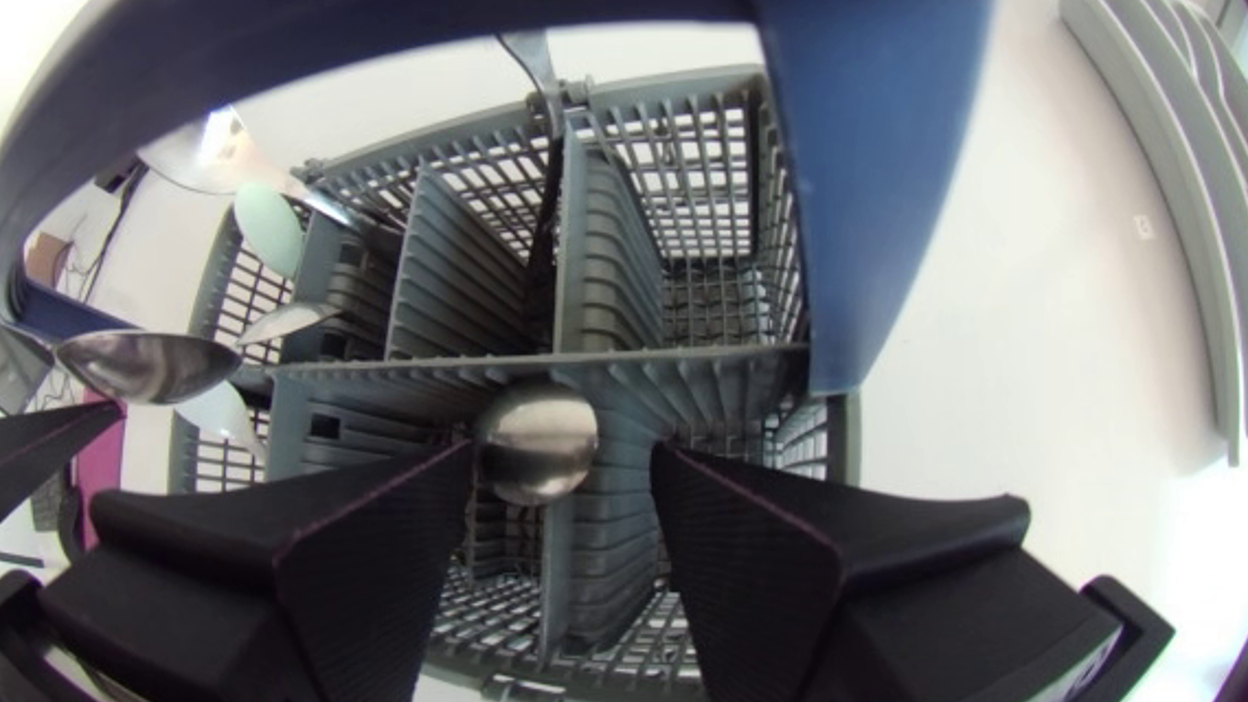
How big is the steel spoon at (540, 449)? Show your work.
Real span: about 2.5 cm
Endpoints: (526, 387), (552, 498)
Span in pixels = sqrt((552 - 526)^2 + (498 - 387)^2) = 114 px
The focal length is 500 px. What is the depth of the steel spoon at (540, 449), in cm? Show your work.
Distance from the camera = focal length * real span / span in pixels = 500 * 2.5 / 114 = 11.0 cm
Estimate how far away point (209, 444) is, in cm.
16.5
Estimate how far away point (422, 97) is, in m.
0.340
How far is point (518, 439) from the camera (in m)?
0.105
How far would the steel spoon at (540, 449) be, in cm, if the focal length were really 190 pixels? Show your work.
Distance from the camera = focal length * real span / span in pixels = 190 * 2.5 / 114 = 4.2 cm
